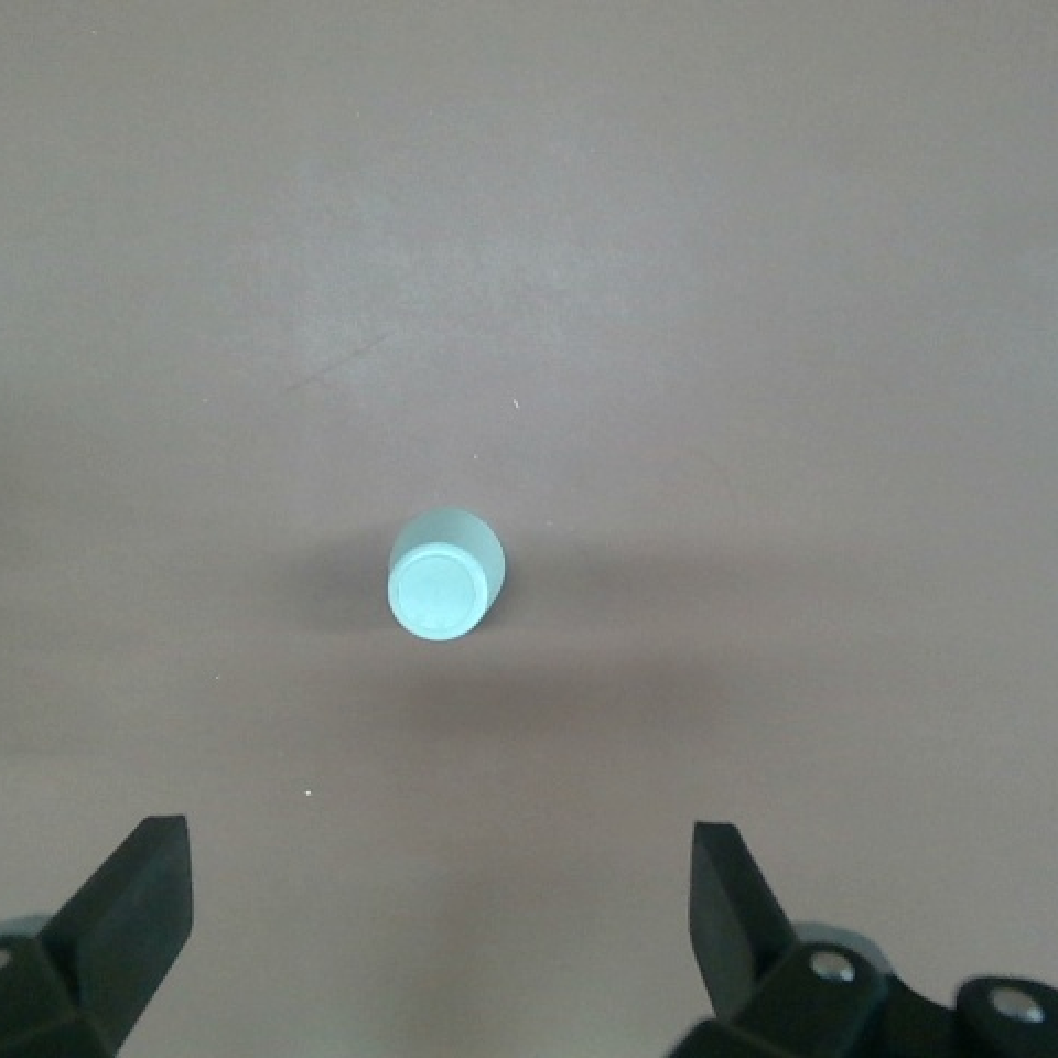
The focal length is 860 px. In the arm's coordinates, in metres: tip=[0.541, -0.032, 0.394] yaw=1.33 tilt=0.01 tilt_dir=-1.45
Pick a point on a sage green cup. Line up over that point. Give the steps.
Sage green cup: pixel (446, 578)
Spot straight below the gripper: (485, 570)
Offset right in the picture ≈ -0.021 m
Offset up in the picture ≈ -0.003 m
Picture right, in the arm's axes = (cos(yaw), sin(yaw)) = (cos(1.33), sin(1.33)) = (0.238, 0.971)
Picture up, in the arm's axes = (-sin(yaw), cos(yaw)) = (-0.971, 0.238)
Move = offset right × picture right + offset up × picture up = -0.021 × (0.238, 0.971) + (-0.003) × (-0.971, 0.238) = (-0.002, -0.021) m
Goal = tip + move = (0.541, -0.032) + (-0.002, -0.021) = (0.539, -0.053) m
Distance to move = √((-0.002)² + (-0.021)²) = 0.021 m
Lined up already (within 0.02 m)? 0.021 ≥ 0.02, so no
